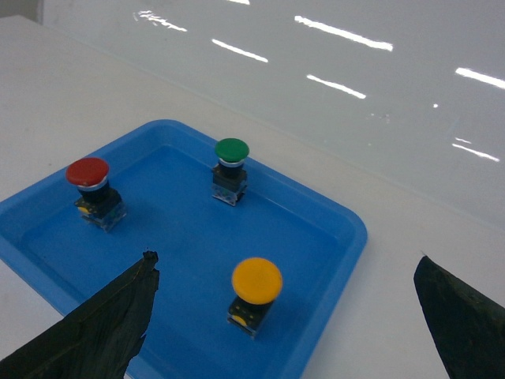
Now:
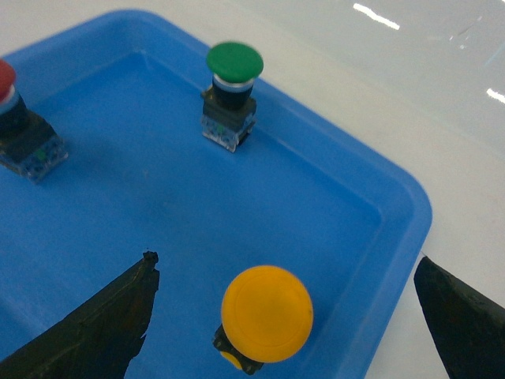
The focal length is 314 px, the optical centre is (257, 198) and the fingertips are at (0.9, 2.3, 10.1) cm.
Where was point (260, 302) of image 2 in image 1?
[252, 274]
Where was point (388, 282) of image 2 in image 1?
[337, 277]
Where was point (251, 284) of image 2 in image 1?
[247, 266]
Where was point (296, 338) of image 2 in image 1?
[273, 290]
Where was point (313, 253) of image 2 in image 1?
[289, 265]
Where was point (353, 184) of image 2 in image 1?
[315, 221]
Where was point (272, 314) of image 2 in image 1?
[259, 280]
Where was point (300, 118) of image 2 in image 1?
[277, 181]
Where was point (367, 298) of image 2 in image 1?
[323, 288]
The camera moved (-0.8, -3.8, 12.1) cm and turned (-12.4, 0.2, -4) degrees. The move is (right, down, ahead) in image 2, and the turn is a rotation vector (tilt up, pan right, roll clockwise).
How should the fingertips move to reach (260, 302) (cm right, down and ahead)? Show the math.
Match in image 1: (252, 274)
Lens distortion: small
With the camera's turn undone = (252, 274) rotated by (12.4, -0.2, 4) degrees = (248, 204)
Disparity in y = 204 - 302 = -98 px
Pixels from centre = 204 - 198 = 6 px
Depth = (focal length * move down - pixels from centre * move ahead) / disparity = (314 * (-3.8) - 6 * 12.1) / (-98) = (-1193.2 - 72.6) / (-98) = -1265.8 / (-98) = 12.9 cm
Right of the camera = (x - centre x) * depth / focal length = (260 - 257) * 12.9 / 314 = 0.1 cm
Down from the camera = (y - centre y) * depth / focal length = (302 - 198) * 12.9 / 314 = 4.3 cm
From the fingertips = (right, down, depth) - fingertips = (0.1, 4.3, 12.9) - (0.9, 2.3, 10.1) = (-0.8, 2.0, 2.8) cm
Between the fingers? no
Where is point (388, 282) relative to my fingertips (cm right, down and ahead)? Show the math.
Match in image 1: (337, 277)
Lens distortion: small
With the camera's turn undone = (337, 277) rotated by (12.4, -0.2, 4) degrees = (330, 213)
Disparity in y = 213 - 282 = -69 px
Pixels from centre = 213 - 198 = 15 px
Depth = (focal length * move down - pixels from centre * move ahead) / disparity = (314 * (-3.8) - 15 * 12.1) / (-69) = (-1193.2 - 181.5) / (-69) = -1374.7 / (-69) = 19.9 cm
Right of the camera = (x - centre x) * depth / focal length = (388 - 257) * 19.9 / 314 = 8.3 cm
Down from the camera = (y - centre y) * depth / focal length = (282 - 198) * 19.9 / 314 = 5.3 cm
From the fingertips = (right, down, depth) - fingertips = (8.3, 5.3, 19.9) - (0.9, 2.3, 10.1) = (7.4, 3.0, 9.8) cm
Between the fingers? no
